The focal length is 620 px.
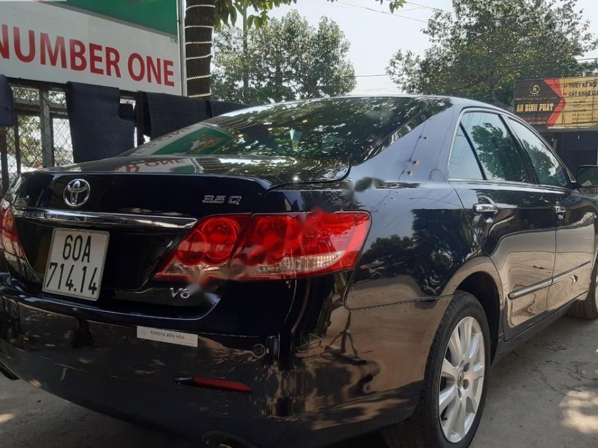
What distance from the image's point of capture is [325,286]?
1827 mm

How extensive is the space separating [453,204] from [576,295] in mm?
2121

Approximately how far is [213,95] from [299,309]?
36.2 m

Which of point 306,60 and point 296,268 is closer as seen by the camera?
point 296,268

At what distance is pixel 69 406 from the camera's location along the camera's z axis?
3.09m

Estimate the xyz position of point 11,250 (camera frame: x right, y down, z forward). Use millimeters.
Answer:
(-1098, 101, 2396)

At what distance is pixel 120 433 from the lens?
2.80m

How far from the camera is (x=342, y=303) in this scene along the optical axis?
186cm

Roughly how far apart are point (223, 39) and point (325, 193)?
1534 inches

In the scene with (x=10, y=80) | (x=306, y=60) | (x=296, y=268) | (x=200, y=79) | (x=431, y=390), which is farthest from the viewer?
(x=306, y=60)

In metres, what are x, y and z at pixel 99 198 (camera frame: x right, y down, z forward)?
(-0.66, -0.08, 2.07)

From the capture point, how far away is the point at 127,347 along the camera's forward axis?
6.27ft

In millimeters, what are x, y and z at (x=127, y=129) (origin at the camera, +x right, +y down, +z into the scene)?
(-1226, -674, 4484)

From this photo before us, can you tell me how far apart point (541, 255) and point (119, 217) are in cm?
225

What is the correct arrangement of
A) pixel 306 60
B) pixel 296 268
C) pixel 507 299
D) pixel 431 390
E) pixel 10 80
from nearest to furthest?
pixel 296 268 → pixel 431 390 → pixel 507 299 → pixel 10 80 → pixel 306 60

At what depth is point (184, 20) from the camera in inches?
242

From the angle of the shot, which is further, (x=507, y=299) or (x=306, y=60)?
(x=306, y=60)

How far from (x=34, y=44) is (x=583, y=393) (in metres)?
4.40

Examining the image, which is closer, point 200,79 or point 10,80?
point 10,80

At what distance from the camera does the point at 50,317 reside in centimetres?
210

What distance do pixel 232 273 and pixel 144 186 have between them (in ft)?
1.45

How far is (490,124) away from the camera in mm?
3280

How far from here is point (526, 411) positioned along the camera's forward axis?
302 cm
